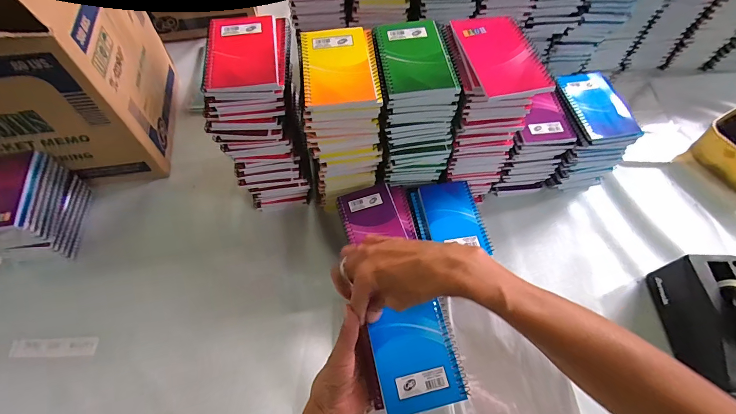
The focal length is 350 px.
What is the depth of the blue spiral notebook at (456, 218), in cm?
53.6
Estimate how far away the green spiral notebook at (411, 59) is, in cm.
43.2
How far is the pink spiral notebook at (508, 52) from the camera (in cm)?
43.5
